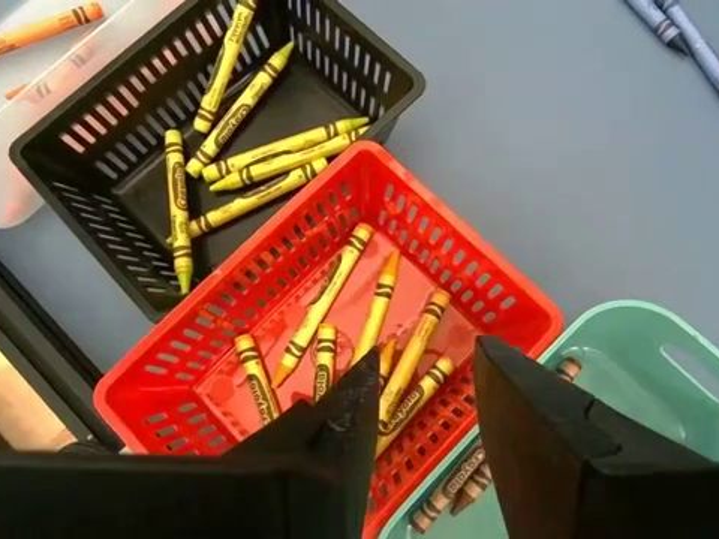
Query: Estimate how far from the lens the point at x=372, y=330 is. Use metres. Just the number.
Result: 0.233
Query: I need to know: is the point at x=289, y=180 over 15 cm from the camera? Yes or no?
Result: yes
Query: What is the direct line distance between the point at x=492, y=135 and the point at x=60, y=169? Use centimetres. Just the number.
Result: 21.6
